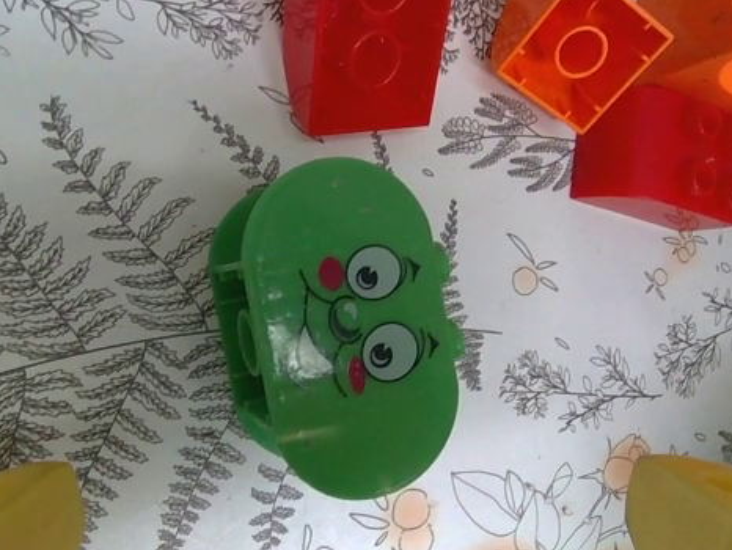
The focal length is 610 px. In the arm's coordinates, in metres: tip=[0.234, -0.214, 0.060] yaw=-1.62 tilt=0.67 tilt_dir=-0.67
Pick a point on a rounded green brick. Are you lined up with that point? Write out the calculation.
Rounded green brick: pixel (340, 324)
Going straight down, the gripper lands at: (318, 463)
Error right in the picture ~ 0.005 m
Error up in the picture ~ 0.024 m
Picture right, in the arm's axes = (cos(yaw), sin(yaw)) = (cos(-1.62), sin(-1.62)) = (-0.049, -0.999)
Picture up, in the arm's axes = (-sin(yaw), cos(yaw)) = (0.999, -0.049)
Move = error right * picture right + error up * picture up = 0.005 * (-0.049, -0.999) + 0.024 * (0.999, -0.049) = (0.024, -0.006) m
Goal = tip + move = (0.234, -0.214) + (0.024, -0.006) = (0.258, -0.220) m
Distance to move = sqrt(0.024**2 + (-0.006)**2) = 0.025 m
Lined up (within 0.02 m)? 0.025 >= 0.02, so no
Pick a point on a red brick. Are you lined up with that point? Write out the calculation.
Red brick: pixel (363, 10)
Going straight down, the gripper lands at: (318, 463)
Error right in the picture ~ 0.015 m
Error up in the picture ~ 0.089 m
Picture right, in the arm's axes = (cos(yaw), sin(yaw)) = (cos(-1.62), sin(-1.62)) = (-0.049, -0.999)
Picture up, in the arm's axes = (-sin(yaw), cos(yaw)) = (0.999, -0.049)
Move = error right * picture right + error up * picture up = 0.015 * (-0.049, -0.999) + 0.089 * (0.999, -0.049) = (0.088, -0.019) m
Goal = tip + move = (0.234, -0.214) + (0.088, -0.019) = (0.322, -0.233) m
Distance to move = sqrt(0.088**2 + (-0.019)**2) = 0.090 m
Lined up (within 0.02 m)? 0.090 >= 0.02, so no
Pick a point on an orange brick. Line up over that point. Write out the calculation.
Orange brick: pixel (583, 41)
Going straight down, the gripper lands at: (318, 463)
Error right in the picture ~ 0.076 m
Error up in the picture ~ 0.094 m
Picture right, in the arm's axes = (cos(yaw), sin(yaw)) = (cos(-1.62), sin(-1.62)) = (-0.049, -0.999)
Picture up, in the arm's axes = (-sin(yaw), cos(yaw)) = (0.999, -0.049)
Move = error right * picture right + error up * picture up = 0.076 * (-0.049, -0.999) + 0.094 * (0.999, -0.049) = (0.090, -0.081) m
Goal = tip + move = (0.234, -0.214) + (0.090, -0.081) = (0.324, -0.295) m
Distance to move = sqrt(0.090**2 + (-0.081)**2) = 0.121 m
Lined up before the move (within 0.02 m)? 0.121 >= 0.02, so no
